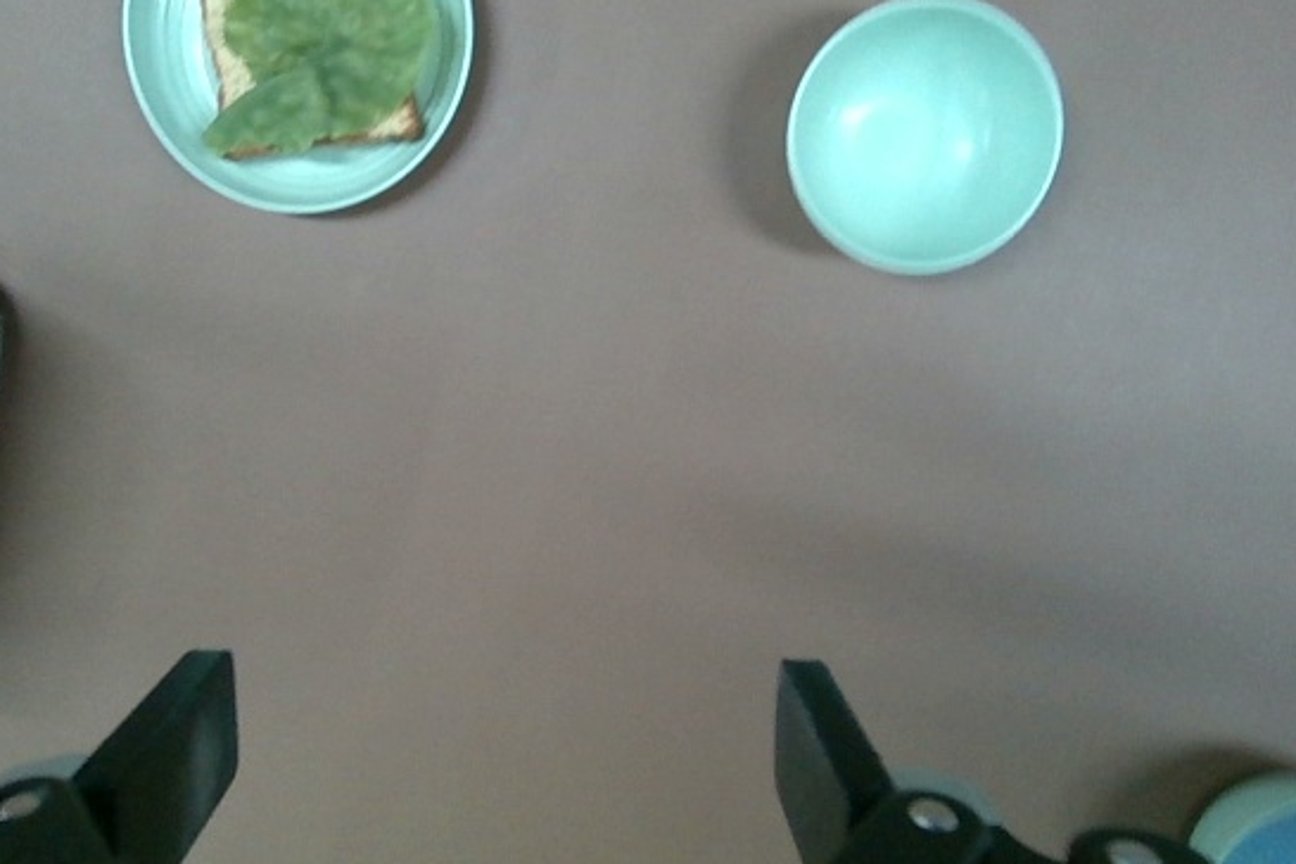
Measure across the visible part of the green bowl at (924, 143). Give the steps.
Real size: about 13.5 cm
Edges: (789, 134), (1062, 134)
Size in pixels = 1062 - 789 = 273 px
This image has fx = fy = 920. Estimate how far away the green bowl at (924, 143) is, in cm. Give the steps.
Distance from the camera = focal length * real size / size in pixels = 920 * 13.5 / 273 = 45.5 cm
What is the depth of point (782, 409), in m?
0.538
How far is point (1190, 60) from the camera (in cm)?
49.3
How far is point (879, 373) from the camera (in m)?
0.531
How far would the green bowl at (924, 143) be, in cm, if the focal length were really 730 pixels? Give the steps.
Distance from the camera = focal length * real size / size in pixels = 730 * 13.5 / 273 = 36.1 cm
